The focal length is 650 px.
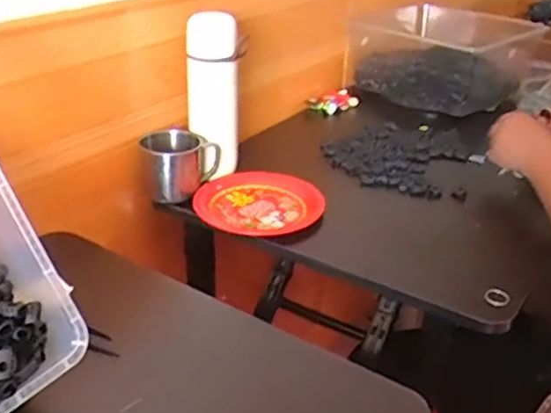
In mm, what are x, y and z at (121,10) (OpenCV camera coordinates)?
(-212, -270, 892)

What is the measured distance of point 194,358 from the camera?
0.610 metres

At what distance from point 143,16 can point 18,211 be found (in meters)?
0.467

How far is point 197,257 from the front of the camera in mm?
889

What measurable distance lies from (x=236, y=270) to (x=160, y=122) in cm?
31.6

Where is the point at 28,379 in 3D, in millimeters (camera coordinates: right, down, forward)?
(-186, 130, 489)

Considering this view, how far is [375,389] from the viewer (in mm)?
585

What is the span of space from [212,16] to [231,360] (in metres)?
0.452

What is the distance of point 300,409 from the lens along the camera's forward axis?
1.882 feet

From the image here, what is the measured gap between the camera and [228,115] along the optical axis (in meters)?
0.892

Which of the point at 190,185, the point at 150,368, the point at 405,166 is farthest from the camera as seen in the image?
the point at 405,166

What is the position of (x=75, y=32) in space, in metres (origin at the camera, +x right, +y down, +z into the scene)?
(-0.280, -0.245, 0.907)

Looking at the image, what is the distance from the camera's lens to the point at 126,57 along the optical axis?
36.25 inches

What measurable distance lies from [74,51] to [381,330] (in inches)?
22.82

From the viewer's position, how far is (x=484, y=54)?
1.252 meters

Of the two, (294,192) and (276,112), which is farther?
(276,112)

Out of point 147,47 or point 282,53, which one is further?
point 282,53

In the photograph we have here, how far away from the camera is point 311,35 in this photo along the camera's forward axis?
1171 mm

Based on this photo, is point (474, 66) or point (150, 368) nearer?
point (150, 368)

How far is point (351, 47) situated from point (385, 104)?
0.134 m

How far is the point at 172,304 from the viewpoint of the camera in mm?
655

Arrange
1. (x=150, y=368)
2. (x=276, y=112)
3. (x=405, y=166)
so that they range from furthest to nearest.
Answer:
1. (x=276, y=112)
2. (x=405, y=166)
3. (x=150, y=368)

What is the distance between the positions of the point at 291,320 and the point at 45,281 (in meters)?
0.465
